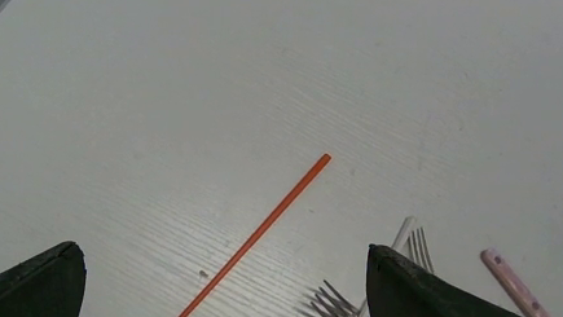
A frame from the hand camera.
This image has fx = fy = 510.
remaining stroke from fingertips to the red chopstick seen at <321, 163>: 20.9 centimeters
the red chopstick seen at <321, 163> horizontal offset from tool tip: 7.1 centimeters right
